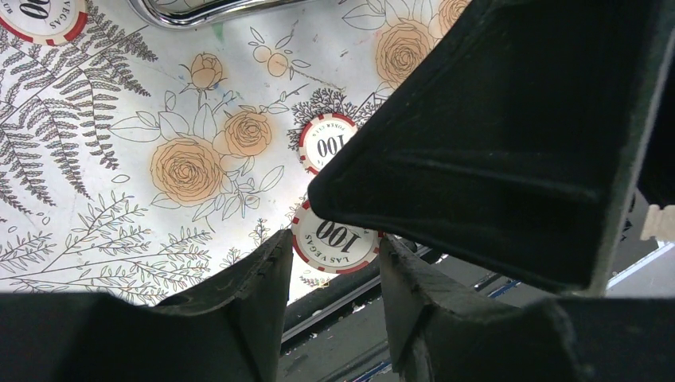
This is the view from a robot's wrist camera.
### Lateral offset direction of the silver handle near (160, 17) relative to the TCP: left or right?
left

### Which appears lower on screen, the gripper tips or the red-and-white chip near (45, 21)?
The gripper tips

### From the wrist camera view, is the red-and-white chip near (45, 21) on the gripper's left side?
Yep

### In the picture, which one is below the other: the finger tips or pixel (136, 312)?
Pixel (136, 312)

